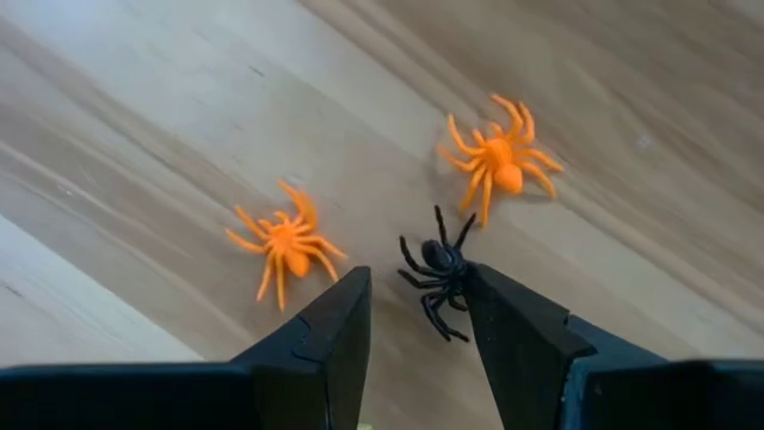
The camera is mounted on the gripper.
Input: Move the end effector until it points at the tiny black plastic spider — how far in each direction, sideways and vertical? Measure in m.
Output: 0.005 m to the right / 0.007 m up
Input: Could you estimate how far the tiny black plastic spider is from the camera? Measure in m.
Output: 0.109 m
